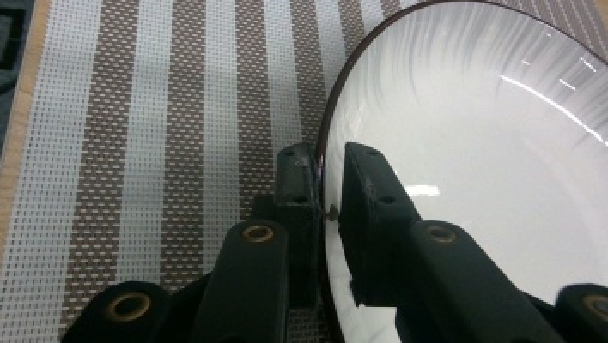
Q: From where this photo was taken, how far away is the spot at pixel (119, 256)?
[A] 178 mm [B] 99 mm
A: B
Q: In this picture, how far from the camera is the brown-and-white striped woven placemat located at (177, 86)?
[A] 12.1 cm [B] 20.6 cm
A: A
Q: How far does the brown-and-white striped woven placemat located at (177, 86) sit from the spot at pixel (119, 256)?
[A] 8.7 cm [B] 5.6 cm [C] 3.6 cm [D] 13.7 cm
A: B
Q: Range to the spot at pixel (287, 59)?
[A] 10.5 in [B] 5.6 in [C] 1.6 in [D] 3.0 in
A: B
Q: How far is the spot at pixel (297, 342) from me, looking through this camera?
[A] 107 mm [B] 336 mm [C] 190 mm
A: A
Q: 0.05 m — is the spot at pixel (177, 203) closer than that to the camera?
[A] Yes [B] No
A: B
